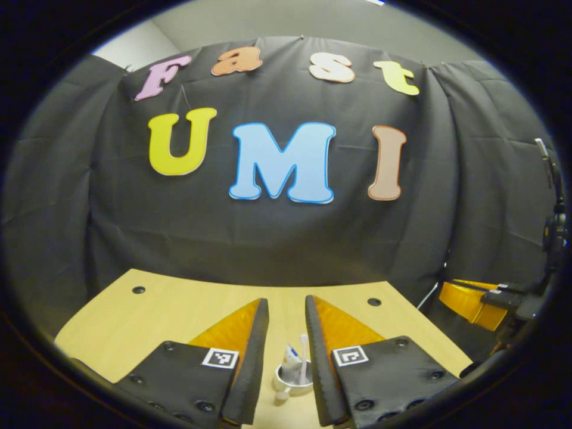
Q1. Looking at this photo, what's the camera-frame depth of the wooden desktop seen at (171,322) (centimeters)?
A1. Roughly 35.3 cm.

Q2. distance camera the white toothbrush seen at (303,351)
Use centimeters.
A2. Depth: 31.7 cm.

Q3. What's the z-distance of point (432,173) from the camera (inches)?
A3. Estimated at 24.5 in.

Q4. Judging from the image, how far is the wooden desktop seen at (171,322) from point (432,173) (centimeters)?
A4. Straight line: 110.9 cm.

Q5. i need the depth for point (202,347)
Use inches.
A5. The camera is 2.3 in from point (202,347).

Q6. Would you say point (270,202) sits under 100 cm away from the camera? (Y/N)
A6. Y

